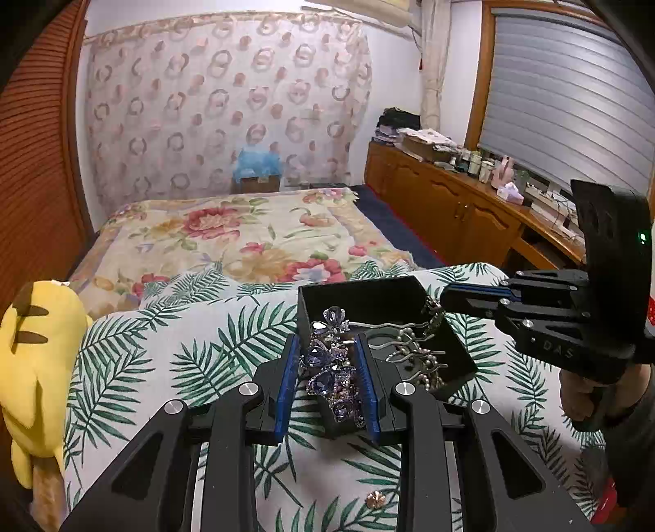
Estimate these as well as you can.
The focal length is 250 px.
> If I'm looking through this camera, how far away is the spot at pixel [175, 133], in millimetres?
About 1367mm.
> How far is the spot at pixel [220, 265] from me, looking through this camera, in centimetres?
About 74.9cm.
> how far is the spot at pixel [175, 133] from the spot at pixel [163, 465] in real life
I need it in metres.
About 2.028m.
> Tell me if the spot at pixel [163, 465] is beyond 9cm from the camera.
No.
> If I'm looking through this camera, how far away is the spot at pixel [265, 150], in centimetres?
About 176.2cm.
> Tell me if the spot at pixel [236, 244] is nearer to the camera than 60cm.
No.
